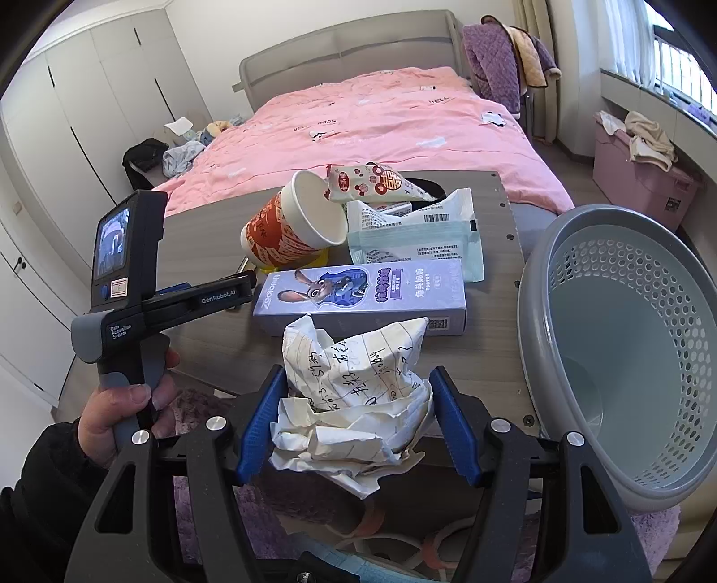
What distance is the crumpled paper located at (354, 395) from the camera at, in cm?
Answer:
It's 9 centimetres away.
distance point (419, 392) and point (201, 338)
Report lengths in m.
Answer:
About 0.23 metres, straight-line.
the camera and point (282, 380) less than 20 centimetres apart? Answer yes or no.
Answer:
yes
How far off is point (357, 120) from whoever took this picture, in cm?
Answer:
The depth is 84 centimetres.
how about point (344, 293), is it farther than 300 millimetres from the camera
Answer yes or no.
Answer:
no
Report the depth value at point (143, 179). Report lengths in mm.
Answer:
Approximately 1464 millimetres.
